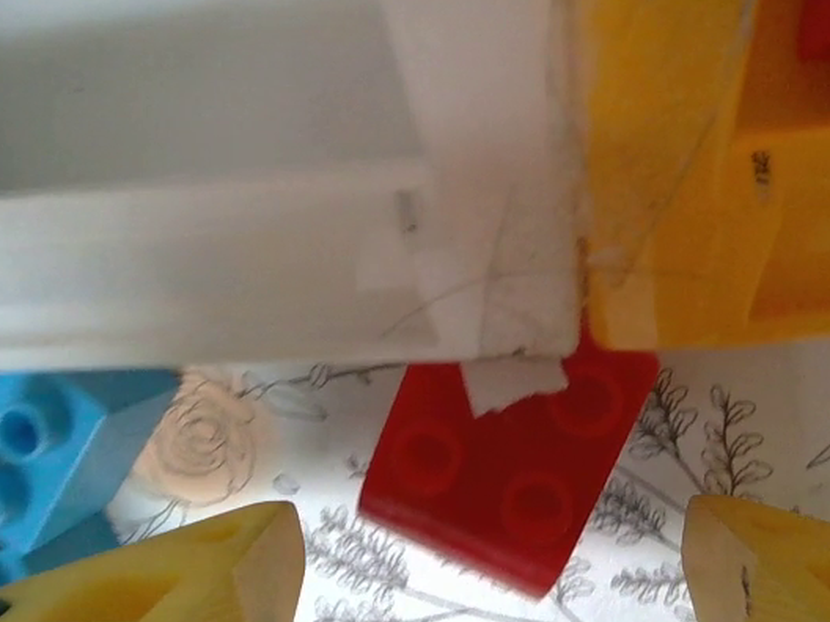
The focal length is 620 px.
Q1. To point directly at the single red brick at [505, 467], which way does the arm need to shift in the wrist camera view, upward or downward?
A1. up

